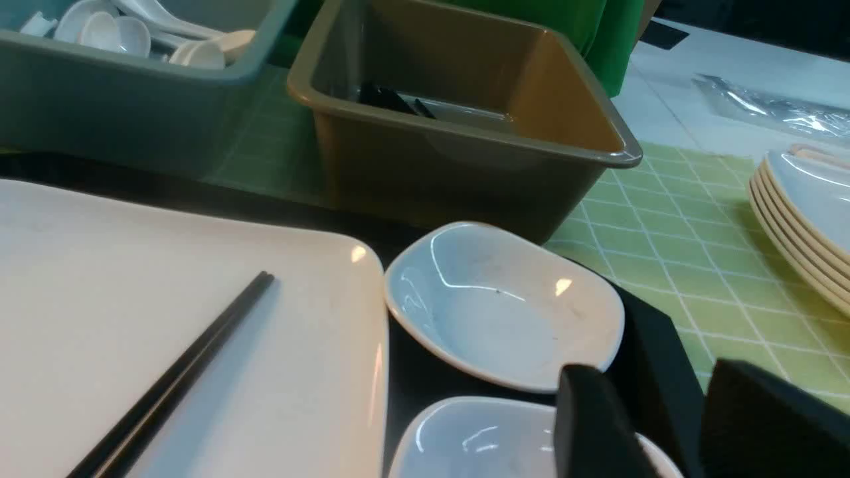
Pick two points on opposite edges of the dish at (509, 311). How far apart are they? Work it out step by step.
Real size ≈ 12.7 cm
Edge pixels: (395, 259), (612, 360)
Size in pixels = √((612 − 395)² + (360 − 259)²) = 239 px
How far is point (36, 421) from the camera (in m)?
0.246
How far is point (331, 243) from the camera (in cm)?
35.4
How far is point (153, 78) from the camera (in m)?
0.354
